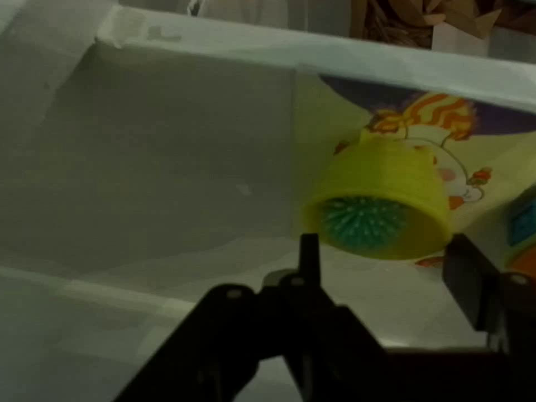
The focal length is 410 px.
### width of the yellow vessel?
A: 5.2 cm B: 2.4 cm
A

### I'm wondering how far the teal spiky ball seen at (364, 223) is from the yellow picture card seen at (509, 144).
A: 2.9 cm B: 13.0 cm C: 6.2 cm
C

